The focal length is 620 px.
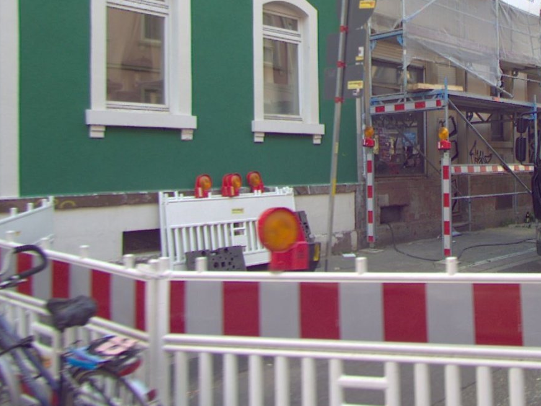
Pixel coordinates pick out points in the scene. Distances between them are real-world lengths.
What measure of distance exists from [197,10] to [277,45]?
3.18m

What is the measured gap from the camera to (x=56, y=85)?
275 inches

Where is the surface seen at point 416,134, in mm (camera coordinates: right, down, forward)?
(2874, -1275, 11756)

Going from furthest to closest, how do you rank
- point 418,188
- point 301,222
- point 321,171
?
point 418,188 > point 321,171 > point 301,222

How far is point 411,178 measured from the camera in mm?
11192

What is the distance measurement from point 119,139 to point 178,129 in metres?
0.78

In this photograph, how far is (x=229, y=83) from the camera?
850cm

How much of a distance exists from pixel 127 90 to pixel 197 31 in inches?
47.4

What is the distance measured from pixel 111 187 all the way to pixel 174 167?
2.82 feet

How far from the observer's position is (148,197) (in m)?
7.68

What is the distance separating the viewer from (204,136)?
826 centimetres

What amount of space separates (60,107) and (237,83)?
243 centimetres

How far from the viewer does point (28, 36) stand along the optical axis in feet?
22.3

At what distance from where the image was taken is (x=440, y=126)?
12225 mm

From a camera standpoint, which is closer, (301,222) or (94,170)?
(94,170)

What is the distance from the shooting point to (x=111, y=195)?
24.3ft

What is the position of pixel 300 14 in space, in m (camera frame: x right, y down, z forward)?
(0.48, -2.86, 9.57)

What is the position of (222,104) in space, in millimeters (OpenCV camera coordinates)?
(-635, -1286, 8432)

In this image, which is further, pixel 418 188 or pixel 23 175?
pixel 418 188

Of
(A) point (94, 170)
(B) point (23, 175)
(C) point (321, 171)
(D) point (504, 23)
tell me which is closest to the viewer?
(B) point (23, 175)

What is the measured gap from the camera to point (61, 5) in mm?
6986

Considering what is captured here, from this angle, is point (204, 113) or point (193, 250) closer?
point (193, 250)

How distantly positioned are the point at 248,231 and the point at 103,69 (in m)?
2.71
